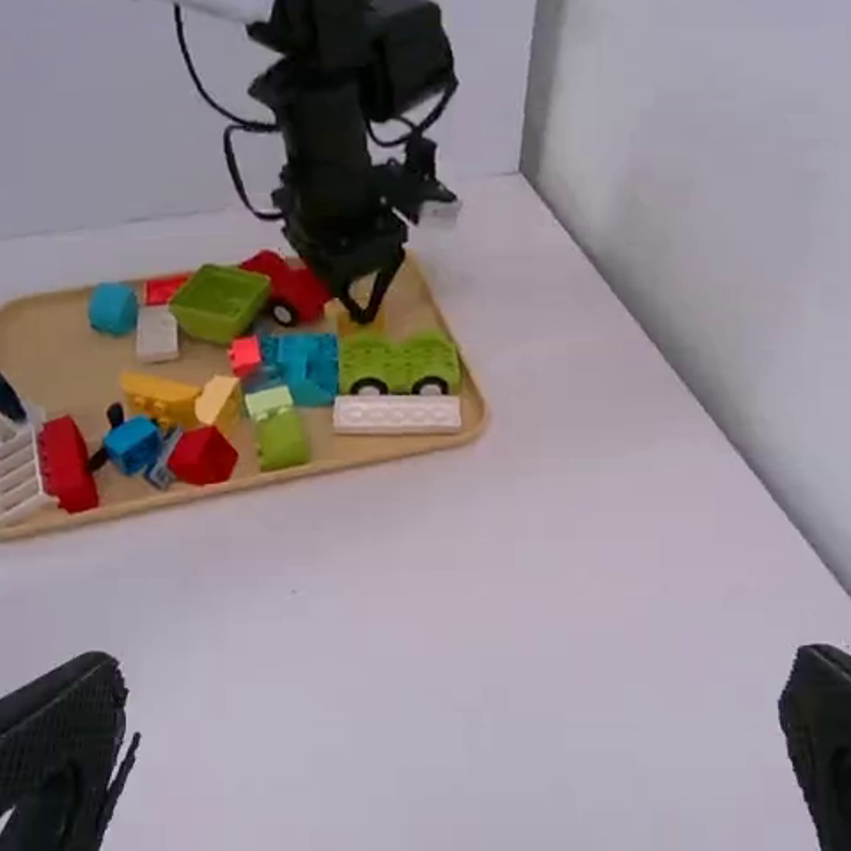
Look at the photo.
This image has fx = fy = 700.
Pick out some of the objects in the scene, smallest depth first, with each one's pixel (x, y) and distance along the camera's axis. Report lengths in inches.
- red toy block: [66, 476], 17.8 in
- red toy block: [201, 456], 18.5 in
- blue toy block: [133, 445], 18.6 in
- green toy block: [281, 438], 19.3 in
- yellow toy block: [218, 405], 19.7 in
- yellow toy block: [167, 403], 19.8 in
- green toy block: [261, 405], 19.8 in
- white toy brick: [351, 413], 20.7 in
- red toy block: [245, 355], 21.1 in
- blue toy block: [307, 364], 21.3 in
- green toy block: [429, 360], 21.9 in
- white toy brick: [156, 339], 22.6 in
- green toy block: [217, 304], 22.9 in
- blue toy block: [112, 305], 22.9 in
- red toy block: [158, 291], 24.4 in

